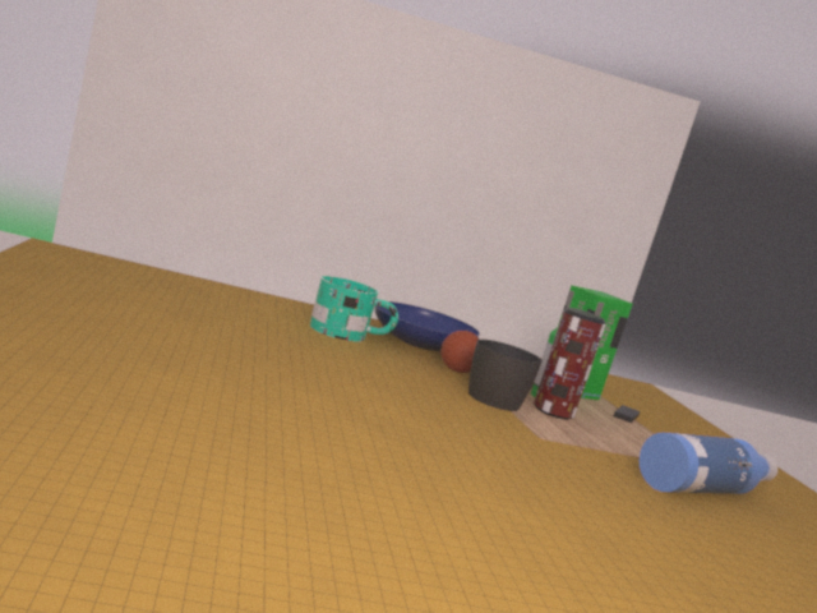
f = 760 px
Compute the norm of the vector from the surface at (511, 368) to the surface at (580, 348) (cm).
9.5 centimetres.
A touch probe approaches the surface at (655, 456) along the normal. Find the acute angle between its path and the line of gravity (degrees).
90°.
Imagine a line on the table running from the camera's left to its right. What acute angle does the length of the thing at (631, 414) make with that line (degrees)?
64°.
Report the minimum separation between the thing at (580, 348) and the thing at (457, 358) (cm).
8.8 centimetres.
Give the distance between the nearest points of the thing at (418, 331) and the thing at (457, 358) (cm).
1.2 centimetres.
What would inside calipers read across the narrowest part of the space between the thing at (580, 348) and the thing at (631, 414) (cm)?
9.0 centimetres.
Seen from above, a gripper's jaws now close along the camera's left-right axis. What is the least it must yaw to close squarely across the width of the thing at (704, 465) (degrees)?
56°.
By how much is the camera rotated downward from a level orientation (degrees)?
10°.
